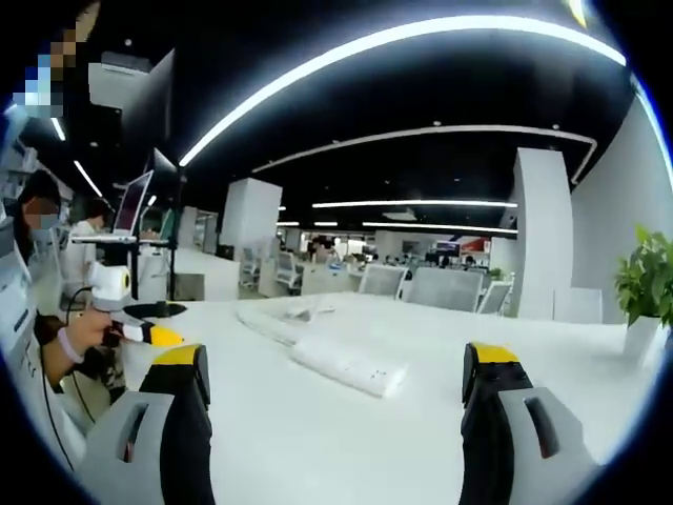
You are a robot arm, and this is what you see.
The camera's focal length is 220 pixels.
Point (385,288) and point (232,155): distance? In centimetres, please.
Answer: About 378.6 centimetres.
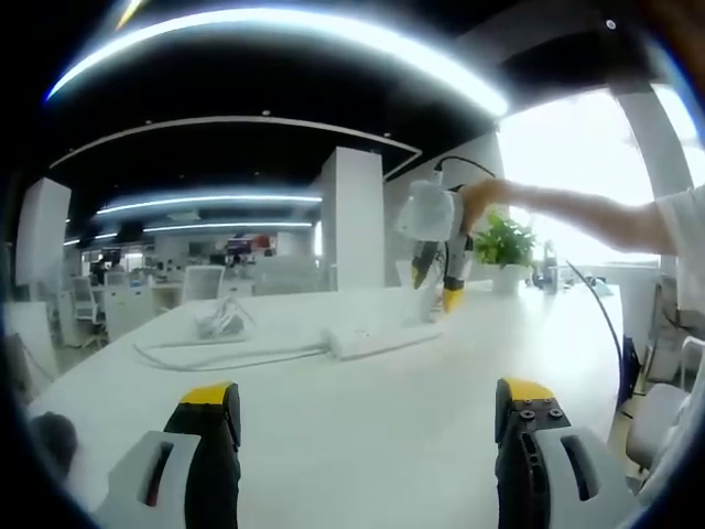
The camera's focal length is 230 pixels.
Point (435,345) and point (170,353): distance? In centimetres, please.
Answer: About 39.1 centimetres.
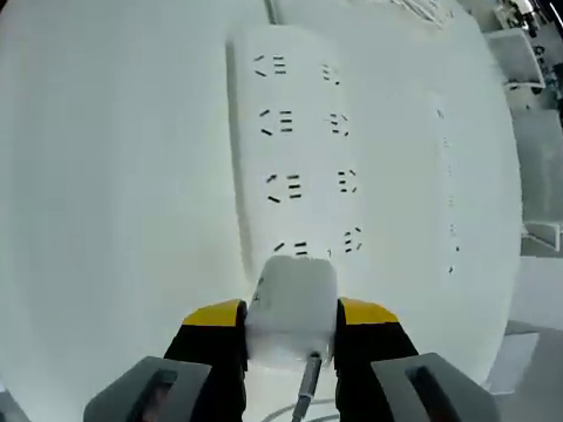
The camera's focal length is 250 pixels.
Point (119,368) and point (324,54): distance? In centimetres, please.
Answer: About 32.1 centimetres.
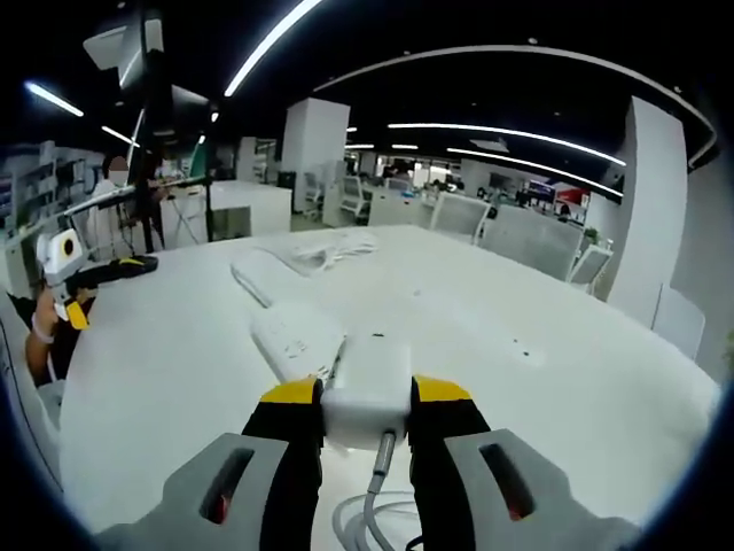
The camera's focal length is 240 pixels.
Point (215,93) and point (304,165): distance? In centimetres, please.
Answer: About 259.0 centimetres.
